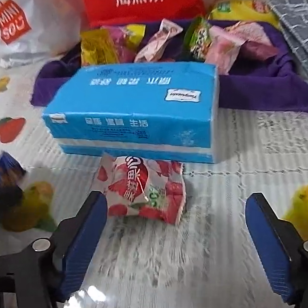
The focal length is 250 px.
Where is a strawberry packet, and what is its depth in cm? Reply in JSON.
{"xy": [144, 188], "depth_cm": 17.7}
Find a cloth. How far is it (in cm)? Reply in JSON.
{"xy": [256, 95], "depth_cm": 25.3}
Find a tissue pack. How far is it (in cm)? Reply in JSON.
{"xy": [133, 111], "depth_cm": 19.0}
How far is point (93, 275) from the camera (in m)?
0.146
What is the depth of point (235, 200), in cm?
18.6
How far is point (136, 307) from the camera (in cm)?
12.7
